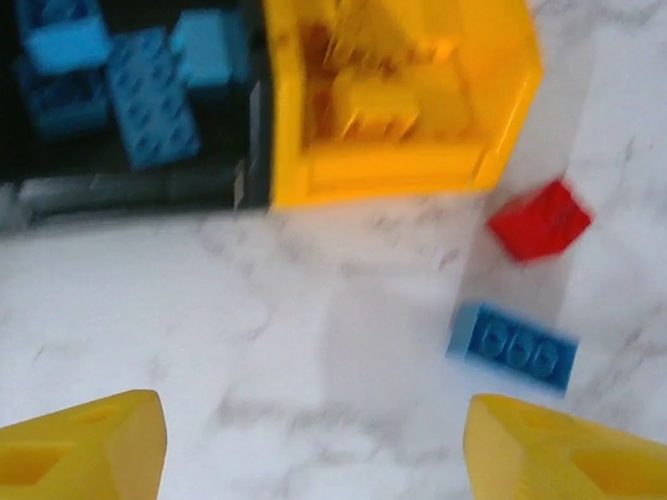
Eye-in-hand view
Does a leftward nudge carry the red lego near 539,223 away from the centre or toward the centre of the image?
toward the centre
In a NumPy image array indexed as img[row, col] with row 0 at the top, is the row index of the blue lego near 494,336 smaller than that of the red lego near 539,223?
no
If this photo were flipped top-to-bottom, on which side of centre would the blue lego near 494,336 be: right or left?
right
